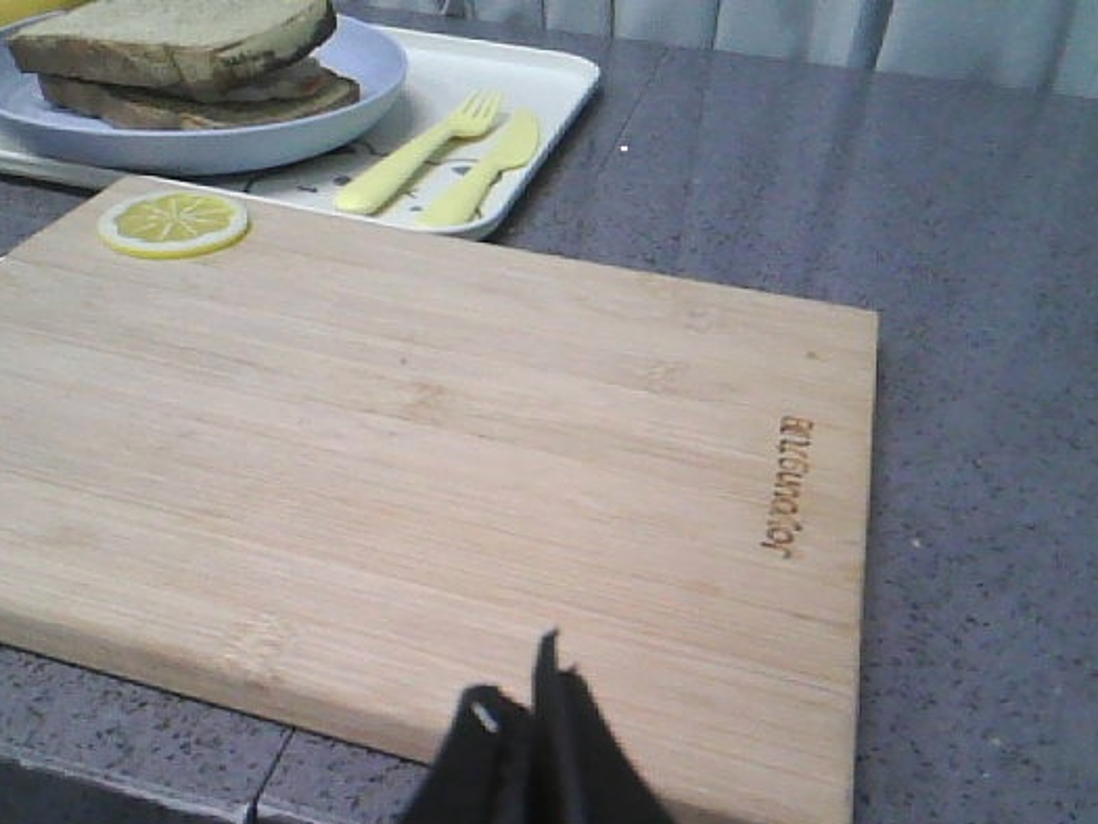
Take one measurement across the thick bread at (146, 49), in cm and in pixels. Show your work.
Real size ≈ 15.3 cm
Opposite edges: (11, 49), (312, 49)
Apparent size = 312 − 11 = 301 px
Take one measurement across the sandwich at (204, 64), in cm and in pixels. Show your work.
Real size ≈ 14.7 cm
Opposite edges: (17, 64), (318, 64)
Apparent size = 318 − 17 = 301 px
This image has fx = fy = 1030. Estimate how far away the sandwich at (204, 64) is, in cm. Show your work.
Distance from the camera = focal length × real size / apparent size = 1030 × 14.7 / 301 = 50.3 cm
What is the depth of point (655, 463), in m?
0.320
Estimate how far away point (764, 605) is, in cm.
27.3
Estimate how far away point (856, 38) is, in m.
0.692
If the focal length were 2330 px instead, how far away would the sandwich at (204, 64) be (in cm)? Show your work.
Distance from the camera = focal length × real size / apparent size = 2330 × 14.7 / 301 = 113.8 cm
